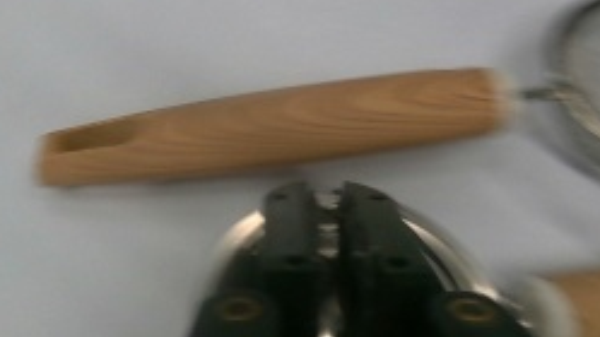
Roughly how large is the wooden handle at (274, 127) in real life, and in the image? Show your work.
Actual size ≈ 11.7 cm
Opposite edges: (40, 164), (502, 93)
Size in the image = sqrt((502 - 40)^2 + (164 - 93)^2) = 467 px
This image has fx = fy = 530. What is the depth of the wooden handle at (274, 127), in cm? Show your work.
Depth = focal length * actual size / size in the image = 530 * 11.7 / 467 = 13.3 cm
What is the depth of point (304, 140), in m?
0.130
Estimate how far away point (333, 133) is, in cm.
13.0
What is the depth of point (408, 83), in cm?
13.2
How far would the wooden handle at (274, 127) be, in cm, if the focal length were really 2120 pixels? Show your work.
Depth = focal length * actual size / size in the image = 2120 * 11.7 / 467 = 53.1 cm
